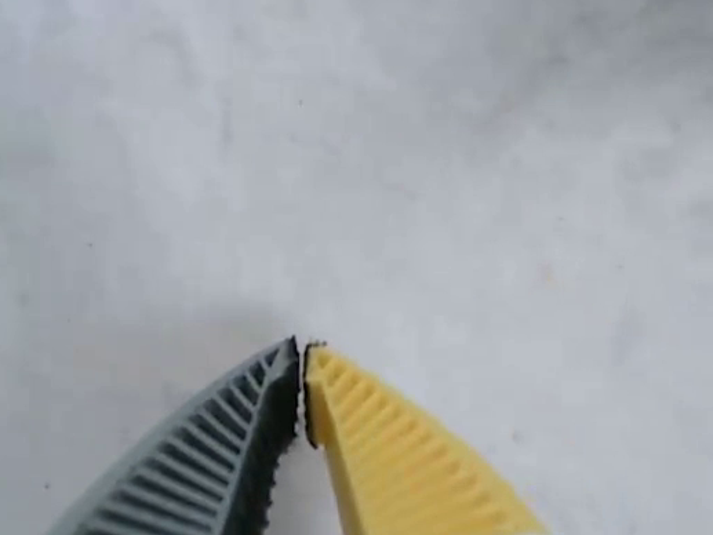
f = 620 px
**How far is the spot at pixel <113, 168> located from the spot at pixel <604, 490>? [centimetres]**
13.9

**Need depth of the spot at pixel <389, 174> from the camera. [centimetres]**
14.9

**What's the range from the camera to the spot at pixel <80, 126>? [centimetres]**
16.3

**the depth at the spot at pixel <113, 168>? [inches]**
6.3

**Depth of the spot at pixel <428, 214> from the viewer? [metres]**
0.146

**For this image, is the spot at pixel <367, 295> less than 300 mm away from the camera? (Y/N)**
Y

